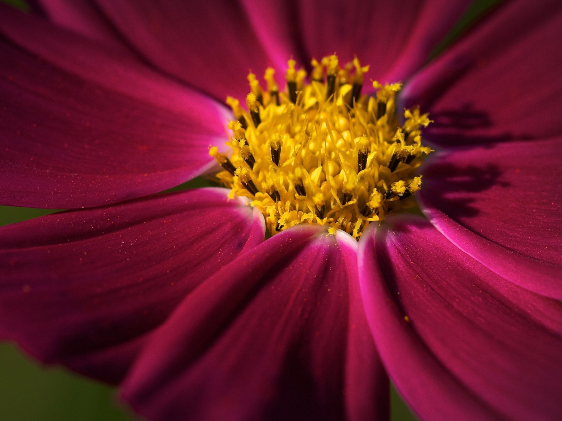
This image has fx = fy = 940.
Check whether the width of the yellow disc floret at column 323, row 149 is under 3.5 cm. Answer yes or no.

Yes

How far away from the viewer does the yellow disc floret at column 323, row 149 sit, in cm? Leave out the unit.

7

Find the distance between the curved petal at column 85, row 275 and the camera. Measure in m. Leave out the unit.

0.06

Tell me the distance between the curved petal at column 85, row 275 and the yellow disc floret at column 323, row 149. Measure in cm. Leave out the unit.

2

